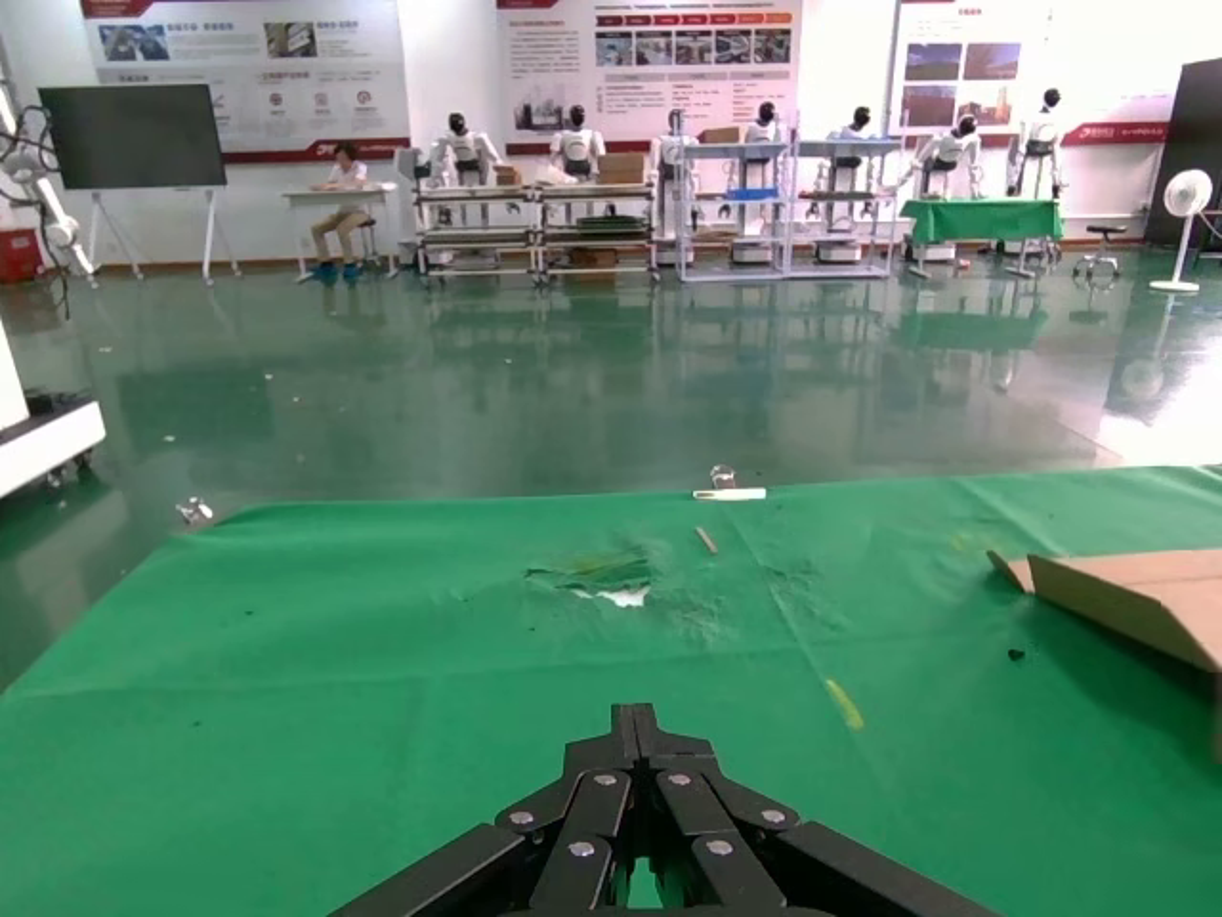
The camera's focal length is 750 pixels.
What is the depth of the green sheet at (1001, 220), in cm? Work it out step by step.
True span ≈ 93.0 cm
Opposite edges: (913, 222), (1060, 219)
Apparent span = √((1060 − 913)² + (222 − 219)²) = 147 px
Distance = focal length × true span ÷ apparent span = 750 × 93.0 ÷ 147 = 474.5 cm
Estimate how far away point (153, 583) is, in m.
0.575
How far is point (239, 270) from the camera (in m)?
5.619
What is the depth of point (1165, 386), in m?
3.135
